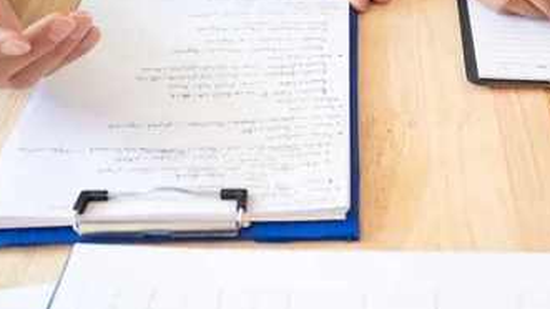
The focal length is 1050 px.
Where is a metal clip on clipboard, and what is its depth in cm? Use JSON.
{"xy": [157, 225], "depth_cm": 61.0}
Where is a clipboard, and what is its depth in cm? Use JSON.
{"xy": [215, 230], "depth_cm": 61.0}
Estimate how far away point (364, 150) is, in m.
0.666
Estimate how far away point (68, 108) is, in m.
0.683
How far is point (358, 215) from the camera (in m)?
0.622
